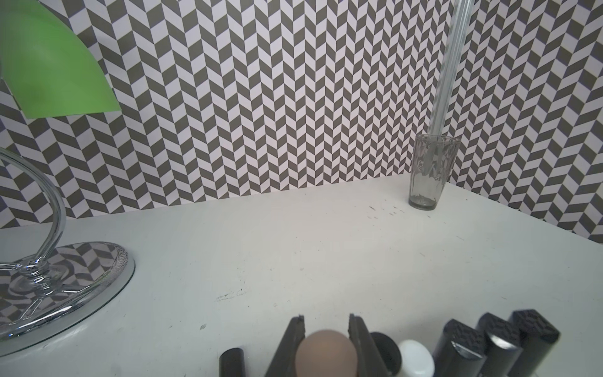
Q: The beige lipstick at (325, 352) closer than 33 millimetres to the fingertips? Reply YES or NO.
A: YES
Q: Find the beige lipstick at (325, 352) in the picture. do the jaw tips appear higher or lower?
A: higher
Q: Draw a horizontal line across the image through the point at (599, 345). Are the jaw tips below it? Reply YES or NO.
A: NO
